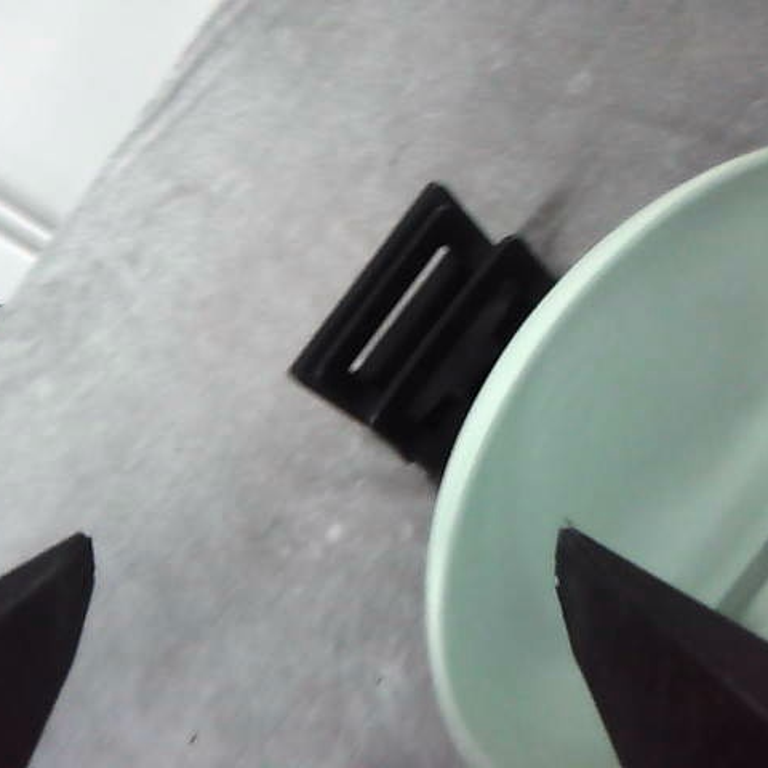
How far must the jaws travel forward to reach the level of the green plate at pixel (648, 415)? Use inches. 2.9 inches
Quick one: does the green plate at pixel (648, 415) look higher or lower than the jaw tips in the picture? Higher
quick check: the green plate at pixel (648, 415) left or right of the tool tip Right
